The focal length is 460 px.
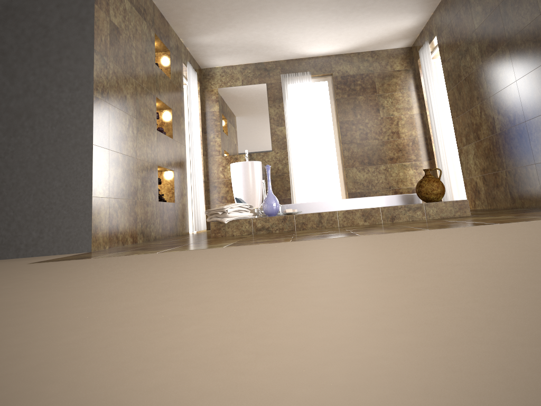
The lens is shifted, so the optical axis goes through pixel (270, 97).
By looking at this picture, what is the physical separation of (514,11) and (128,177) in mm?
3507

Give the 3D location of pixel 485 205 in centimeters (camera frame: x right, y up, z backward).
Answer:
(229, -114, -486)

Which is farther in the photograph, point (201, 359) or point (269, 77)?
point (269, 77)

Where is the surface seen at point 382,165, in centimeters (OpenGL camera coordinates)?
(166, -99, -674)

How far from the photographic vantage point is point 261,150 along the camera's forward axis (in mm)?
6922

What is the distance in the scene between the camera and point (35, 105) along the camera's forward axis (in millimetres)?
3279

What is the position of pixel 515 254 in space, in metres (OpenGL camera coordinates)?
(0.56, -0.36, -1.04)

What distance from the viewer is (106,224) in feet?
10.7

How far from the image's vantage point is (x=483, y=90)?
4.62 meters

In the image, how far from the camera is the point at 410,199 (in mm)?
3939

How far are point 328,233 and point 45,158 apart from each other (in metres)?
2.01

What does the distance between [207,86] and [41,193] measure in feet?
13.9

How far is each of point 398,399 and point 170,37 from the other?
18.0 ft

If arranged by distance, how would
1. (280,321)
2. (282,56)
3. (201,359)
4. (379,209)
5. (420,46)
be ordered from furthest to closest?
(282,56) > (420,46) > (379,209) > (280,321) > (201,359)

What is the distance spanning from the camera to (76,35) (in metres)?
3.39

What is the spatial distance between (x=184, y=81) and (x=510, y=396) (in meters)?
6.66

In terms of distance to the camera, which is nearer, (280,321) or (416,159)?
(280,321)

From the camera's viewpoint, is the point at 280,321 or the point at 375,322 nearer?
the point at 375,322

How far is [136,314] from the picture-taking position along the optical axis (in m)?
0.72

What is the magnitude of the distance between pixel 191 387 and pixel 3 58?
361cm

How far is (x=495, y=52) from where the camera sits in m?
4.26

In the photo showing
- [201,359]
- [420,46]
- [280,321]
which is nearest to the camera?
[201,359]

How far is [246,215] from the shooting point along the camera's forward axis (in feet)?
12.0
